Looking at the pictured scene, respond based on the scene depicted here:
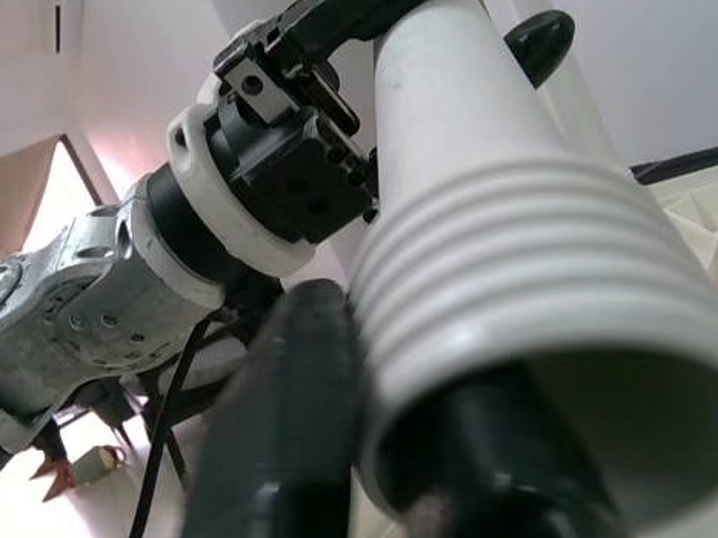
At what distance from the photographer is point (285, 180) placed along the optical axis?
0.171 metres

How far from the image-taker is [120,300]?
0.190m

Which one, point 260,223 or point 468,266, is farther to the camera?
point 260,223

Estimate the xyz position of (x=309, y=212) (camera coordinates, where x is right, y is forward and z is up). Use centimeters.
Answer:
(-1.5, 18.2, 1.7)

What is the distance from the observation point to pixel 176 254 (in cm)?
18.4

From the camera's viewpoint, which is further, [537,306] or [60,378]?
[60,378]

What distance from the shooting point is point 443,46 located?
14.5 cm

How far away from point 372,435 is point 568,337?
26 mm

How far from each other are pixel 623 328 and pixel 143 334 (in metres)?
0.163

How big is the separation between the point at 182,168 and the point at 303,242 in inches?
1.73

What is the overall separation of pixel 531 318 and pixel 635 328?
13 millimetres

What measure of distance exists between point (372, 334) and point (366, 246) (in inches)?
0.62

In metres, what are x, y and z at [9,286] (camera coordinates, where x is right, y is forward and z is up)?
(-0.119, 0.203, -0.006)

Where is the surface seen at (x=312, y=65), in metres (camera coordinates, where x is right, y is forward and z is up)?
(-0.013, 0.165, 0.055)

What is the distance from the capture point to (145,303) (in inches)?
7.51

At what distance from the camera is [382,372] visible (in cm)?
7.0

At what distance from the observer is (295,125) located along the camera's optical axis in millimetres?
162

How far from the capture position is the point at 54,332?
0.199 metres

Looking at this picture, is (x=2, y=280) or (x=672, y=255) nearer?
(x=672, y=255)

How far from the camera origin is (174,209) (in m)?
0.182

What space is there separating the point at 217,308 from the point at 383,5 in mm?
105
